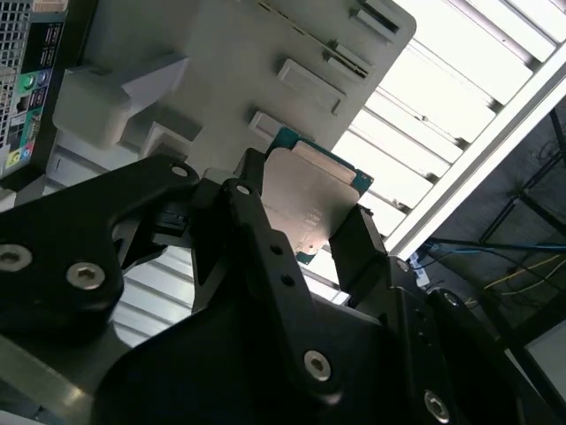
- pixel (432,174) depth (from camera) (millimeters): 333
- measured depth of the cpu at (309,189) (millimeters): 143
- front-most of pixel (124,227), pixel (453,132): pixel (124,227)
- direct distance the cpu at (309,189)–pixel (432,174) (millimeters): 233
